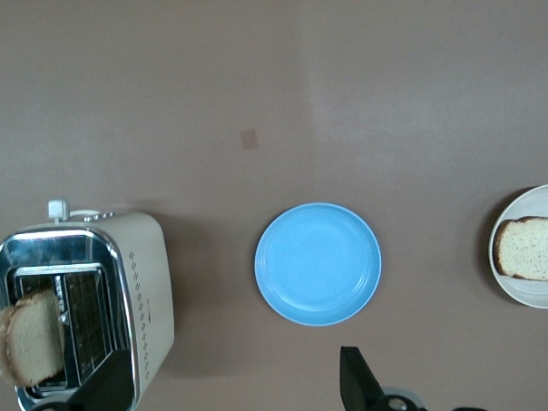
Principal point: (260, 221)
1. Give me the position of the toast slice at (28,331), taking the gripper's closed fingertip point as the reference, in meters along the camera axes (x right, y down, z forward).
[-0.246, 0.059, 0.220]
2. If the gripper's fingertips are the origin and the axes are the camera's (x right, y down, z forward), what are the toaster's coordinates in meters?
[-0.167, -0.015, 0.231]
